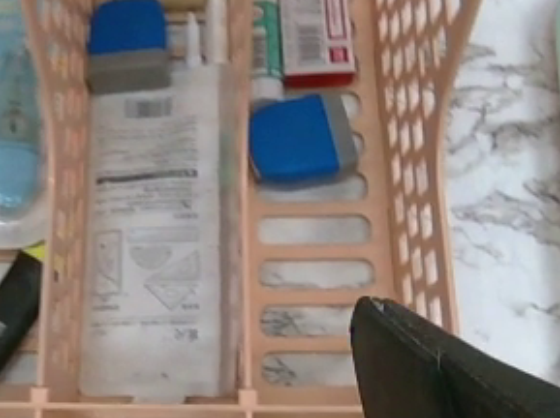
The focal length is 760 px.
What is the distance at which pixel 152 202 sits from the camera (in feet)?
1.255

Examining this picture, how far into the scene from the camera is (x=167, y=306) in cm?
36.8

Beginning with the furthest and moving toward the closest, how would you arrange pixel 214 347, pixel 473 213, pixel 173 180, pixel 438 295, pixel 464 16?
1. pixel 473 213
2. pixel 173 180
3. pixel 214 347
4. pixel 438 295
5. pixel 464 16

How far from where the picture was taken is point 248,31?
0.938 feet

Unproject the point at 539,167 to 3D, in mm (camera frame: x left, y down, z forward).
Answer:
(-136, -22, 427)

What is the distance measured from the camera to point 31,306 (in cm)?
36.0

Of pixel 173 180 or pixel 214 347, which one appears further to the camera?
pixel 173 180

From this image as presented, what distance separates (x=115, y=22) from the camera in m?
0.405

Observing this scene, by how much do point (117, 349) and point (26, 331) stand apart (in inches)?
1.84

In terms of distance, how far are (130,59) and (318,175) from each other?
0.378ft

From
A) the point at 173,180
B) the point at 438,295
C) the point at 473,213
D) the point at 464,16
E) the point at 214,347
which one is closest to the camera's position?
the point at 464,16

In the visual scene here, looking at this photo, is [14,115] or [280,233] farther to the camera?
[280,233]

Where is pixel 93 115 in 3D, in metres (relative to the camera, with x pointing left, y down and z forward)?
(0.102, -0.051, 0.407)

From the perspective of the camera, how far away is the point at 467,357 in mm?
112

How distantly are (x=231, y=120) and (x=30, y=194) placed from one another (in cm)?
10.9

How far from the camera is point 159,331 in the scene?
364 millimetres

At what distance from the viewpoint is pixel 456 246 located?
0.408 meters

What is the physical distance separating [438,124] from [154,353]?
0.166 metres

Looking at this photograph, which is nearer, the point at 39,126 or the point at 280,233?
the point at 39,126

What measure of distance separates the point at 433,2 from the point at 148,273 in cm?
18.0

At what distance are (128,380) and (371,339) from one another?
23.9 cm

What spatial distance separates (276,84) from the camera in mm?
406

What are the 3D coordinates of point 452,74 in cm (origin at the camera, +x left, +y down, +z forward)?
(-6.5, -5.1, 30.3)
